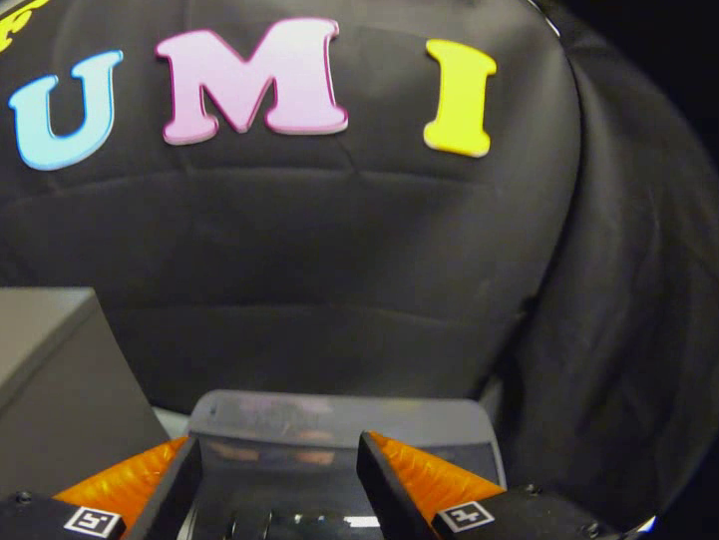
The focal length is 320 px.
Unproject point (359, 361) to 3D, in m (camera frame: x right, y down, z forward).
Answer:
(0.006, 0.261, 0.779)

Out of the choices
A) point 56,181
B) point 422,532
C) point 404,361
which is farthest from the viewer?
point 404,361

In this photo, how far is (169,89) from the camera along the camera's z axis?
428 millimetres

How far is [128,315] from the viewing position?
61.4 centimetres

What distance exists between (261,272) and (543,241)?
2.223 ft

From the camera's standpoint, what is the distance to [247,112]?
489mm

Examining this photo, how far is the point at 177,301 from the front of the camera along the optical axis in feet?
2.048

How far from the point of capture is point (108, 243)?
21.00 inches

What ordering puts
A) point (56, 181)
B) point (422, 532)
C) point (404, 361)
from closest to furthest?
1. point (422, 532)
2. point (56, 181)
3. point (404, 361)

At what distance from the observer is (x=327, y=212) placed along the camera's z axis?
60.0cm

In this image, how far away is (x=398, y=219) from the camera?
62.7 cm

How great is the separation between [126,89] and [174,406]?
39.30 inches

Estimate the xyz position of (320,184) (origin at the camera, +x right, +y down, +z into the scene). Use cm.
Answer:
(-6.5, -18.3, 57.4)

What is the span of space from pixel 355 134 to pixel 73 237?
2.148ft

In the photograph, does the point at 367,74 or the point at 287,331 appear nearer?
the point at 367,74

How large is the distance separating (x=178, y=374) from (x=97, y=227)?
1.633ft

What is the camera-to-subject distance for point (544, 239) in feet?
2.291

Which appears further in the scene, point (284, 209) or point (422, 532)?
point (284, 209)

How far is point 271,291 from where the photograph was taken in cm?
65.3

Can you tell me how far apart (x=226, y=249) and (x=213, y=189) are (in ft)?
0.462

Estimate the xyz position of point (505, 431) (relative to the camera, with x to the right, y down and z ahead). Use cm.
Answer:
(45.6, 49.3, 74.0)

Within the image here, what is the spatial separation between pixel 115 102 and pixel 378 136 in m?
0.519

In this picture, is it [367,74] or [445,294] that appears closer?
[367,74]
